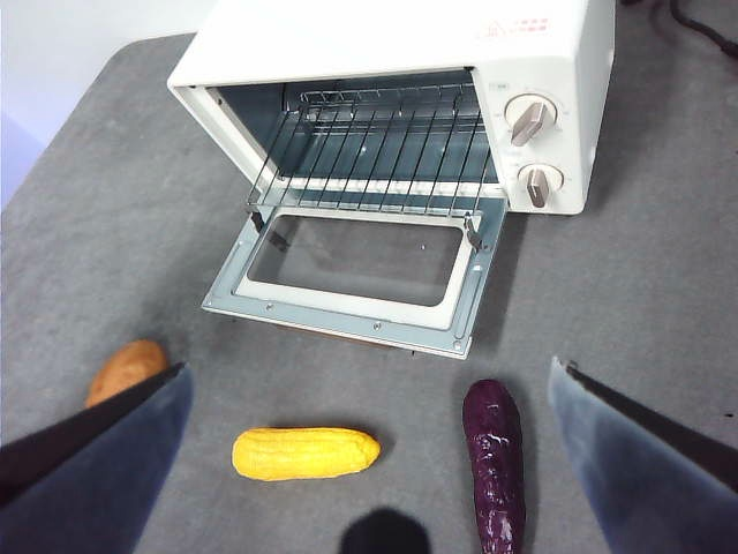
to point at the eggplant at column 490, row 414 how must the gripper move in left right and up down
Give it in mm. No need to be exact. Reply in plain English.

The planar move that aligns the end effector with the eggplant is 86 mm right and 171 mm down.

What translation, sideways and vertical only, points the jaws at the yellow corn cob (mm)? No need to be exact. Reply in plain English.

Lining up the fingers on the yellow corn cob means moving them 54 mm left and 221 mm down.

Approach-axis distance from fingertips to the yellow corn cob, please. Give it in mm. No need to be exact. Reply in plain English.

The along-axis distance from the fingertips to the yellow corn cob works out to 234 mm.

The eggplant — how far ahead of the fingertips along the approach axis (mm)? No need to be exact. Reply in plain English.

In the pointing direction, the distance still to close between the jaws and the eggplant is 216 mm.

